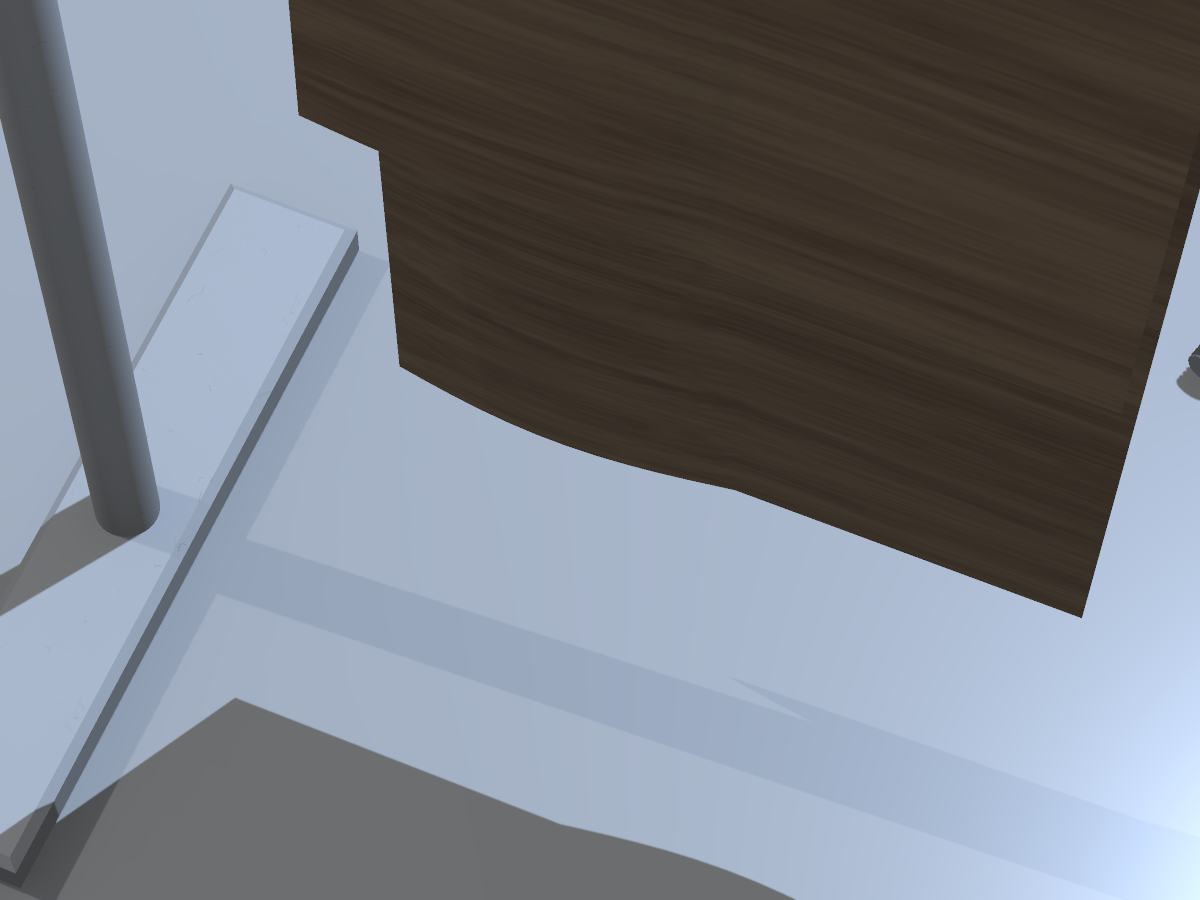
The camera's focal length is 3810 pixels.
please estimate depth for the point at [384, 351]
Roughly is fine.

81 cm

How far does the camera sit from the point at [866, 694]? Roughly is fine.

78 cm

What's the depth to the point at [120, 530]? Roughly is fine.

78 cm

